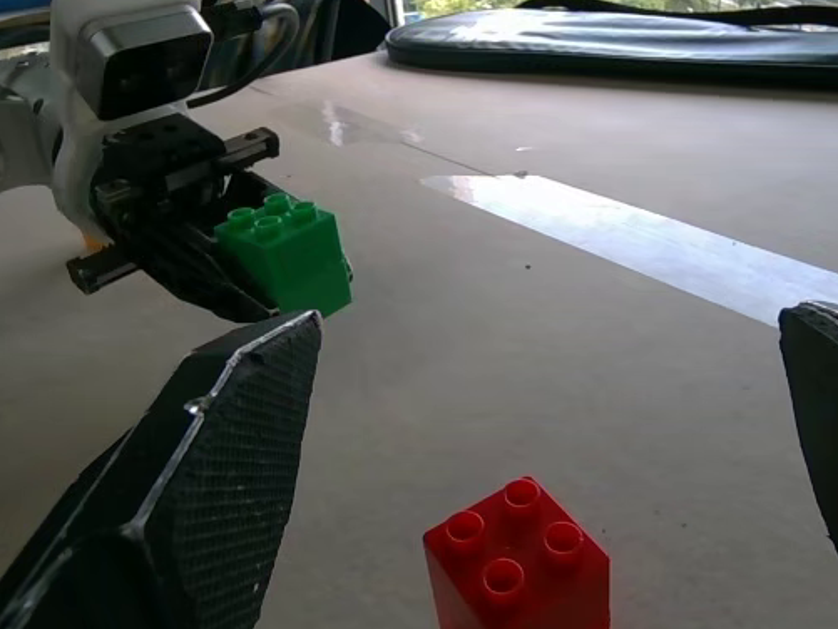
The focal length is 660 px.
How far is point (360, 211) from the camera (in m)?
0.409
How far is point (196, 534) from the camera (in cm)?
6.4
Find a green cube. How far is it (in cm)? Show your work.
Location: (288, 246)
Edges: (258, 286), (333, 217)
Size in pixels = sqrt((333 - 258)**2 + (286 - 217)**2) = 102 px
Real size ~ 3.6 cm
Distance from the camera = focal length * real size / size in pixels = 660 * 3.6 / 102 = 23.3 cm
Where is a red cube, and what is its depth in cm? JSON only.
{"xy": [517, 574], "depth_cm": 13.6}
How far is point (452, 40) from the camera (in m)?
0.756
